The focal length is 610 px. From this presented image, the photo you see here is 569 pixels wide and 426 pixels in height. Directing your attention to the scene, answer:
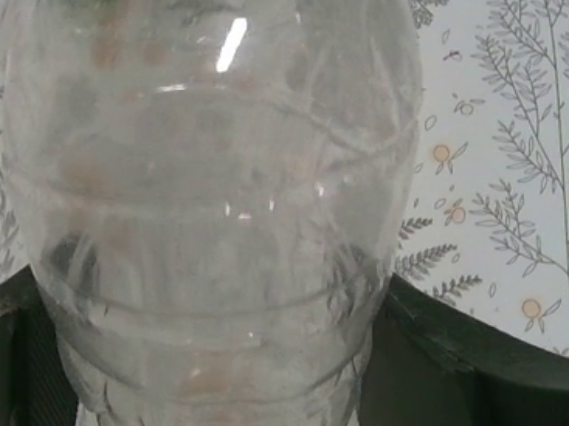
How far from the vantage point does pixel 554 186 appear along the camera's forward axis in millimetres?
317

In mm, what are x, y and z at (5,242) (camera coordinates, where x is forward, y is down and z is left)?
(432, 22, 207)

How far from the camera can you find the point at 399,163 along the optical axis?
1.119 feet

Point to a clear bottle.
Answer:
(208, 144)

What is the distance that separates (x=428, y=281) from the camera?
1.094 feet

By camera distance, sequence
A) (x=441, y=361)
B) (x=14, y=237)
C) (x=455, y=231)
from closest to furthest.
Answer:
1. (x=441, y=361)
2. (x=455, y=231)
3. (x=14, y=237)

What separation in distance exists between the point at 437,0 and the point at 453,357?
29.8 centimetres

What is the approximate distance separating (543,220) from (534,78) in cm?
7.3

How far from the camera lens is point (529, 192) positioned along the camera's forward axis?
32.1cm

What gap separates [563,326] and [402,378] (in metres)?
0.246

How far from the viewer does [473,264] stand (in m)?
0.327

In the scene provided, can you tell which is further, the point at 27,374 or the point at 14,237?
the point at 14,237

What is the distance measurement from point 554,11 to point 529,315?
154 millimetres

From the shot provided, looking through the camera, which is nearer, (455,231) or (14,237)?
(455,231)

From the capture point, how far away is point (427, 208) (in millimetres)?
336

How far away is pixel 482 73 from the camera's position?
1.086ft

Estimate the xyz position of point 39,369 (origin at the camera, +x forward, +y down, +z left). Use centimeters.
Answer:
(10.0, 2.7, 4.1)

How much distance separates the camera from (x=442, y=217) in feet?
1.095
